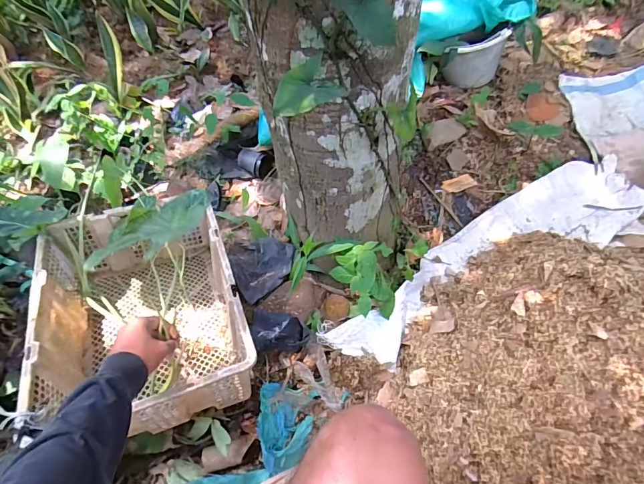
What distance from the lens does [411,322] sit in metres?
0.88

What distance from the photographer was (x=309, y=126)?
2.159ft

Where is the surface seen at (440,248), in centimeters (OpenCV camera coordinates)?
(28.7, 1.5, 95.0)

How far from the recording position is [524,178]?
1.04m

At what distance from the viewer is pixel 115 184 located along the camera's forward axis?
94.5 cm

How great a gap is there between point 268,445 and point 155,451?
21.6 cm

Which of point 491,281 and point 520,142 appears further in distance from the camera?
point 520,142

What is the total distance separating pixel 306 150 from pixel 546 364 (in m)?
0.60

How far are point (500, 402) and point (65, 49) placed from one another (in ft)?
6.52

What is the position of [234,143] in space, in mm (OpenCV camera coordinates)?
(-263, -297, 1180)

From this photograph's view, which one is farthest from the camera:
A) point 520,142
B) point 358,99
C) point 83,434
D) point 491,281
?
point 520,142

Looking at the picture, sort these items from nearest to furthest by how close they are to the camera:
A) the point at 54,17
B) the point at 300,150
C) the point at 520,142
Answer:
the point at 300,150 < the point at 520,142 < the point at 54,17

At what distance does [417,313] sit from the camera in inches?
34.65

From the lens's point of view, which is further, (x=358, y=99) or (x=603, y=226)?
(x=603, y=226)

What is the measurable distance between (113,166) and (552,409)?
104.6 cm

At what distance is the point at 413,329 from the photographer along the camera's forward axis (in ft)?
2.83

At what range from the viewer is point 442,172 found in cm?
105.9

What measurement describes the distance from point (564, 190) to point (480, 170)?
0.21m

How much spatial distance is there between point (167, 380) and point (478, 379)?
0.57 meters

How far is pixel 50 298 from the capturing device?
750mm

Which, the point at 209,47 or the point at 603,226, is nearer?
the point at 603,226

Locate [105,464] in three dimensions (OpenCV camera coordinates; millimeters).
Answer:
(-228, 234, 412)

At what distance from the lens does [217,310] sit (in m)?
0.90
